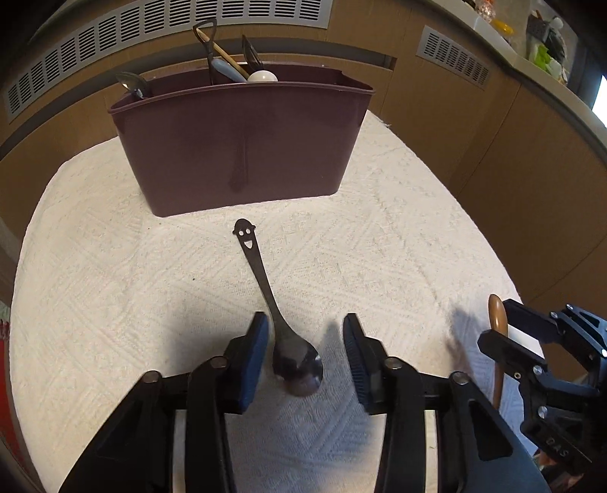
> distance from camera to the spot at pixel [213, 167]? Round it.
15 cm
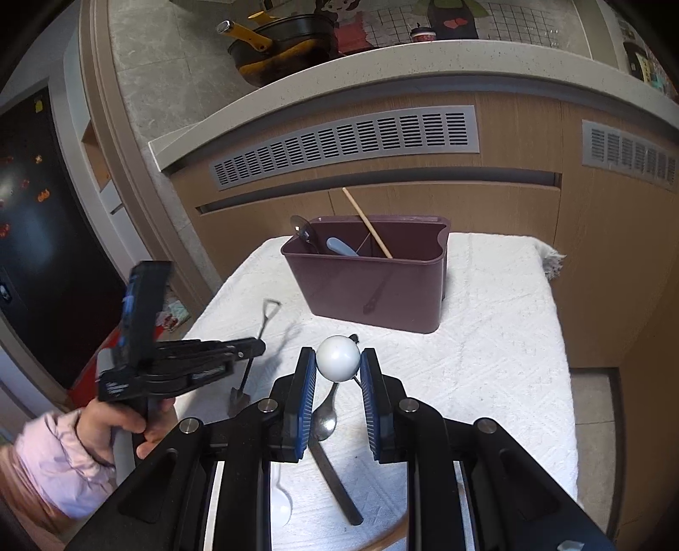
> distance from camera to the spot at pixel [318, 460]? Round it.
20 cm
